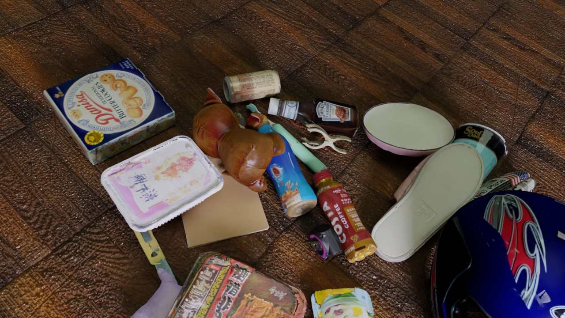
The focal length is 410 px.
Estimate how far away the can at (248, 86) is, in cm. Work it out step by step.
Edge pixels: (223, 90), (280, 81)
Physical size ≈ 12.6 cm
Size in pixels = sqrt((280 - 223)^2 + (90 - 81)^2) = 58 px
Depth = focal length * physical size / size in pixels = 410 * 12.6 / 58 = 89.1 cm
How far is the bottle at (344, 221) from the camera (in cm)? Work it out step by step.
Edge pixels: (320, 171), (364, 258)
Physical size ≈ 18.0 cm
Size in pixels = sqrt((364 - 320)^2 + (258 - 171)^2) = 97 px
Depth = focal length * physical size / size in pixels = 410 * 18.0 / 97 = 76.1 cm
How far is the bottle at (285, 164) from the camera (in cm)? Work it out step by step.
Edge pixels: (262, 119), (308, 211)
Physical size ≈ 19.9 cm
Size in pixels = sqrt((308 - 262)^2 + (211 - 119)^2) = 103 px
Depth = focal length * physical size / size in pixels = 410 * 19.9 / 103 = 79.2 cm
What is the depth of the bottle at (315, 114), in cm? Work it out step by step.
Edge pixels: (269, 105), (358, 122)
Physical size ≈ 19.9 cm
Size in pixels = sqrt((358 - 269)^2 + (122 - 105)^2) = 91 px
Depth = focal length * physical size / size in pixels = 410 * 19.9 / 91 = 89.7 cm
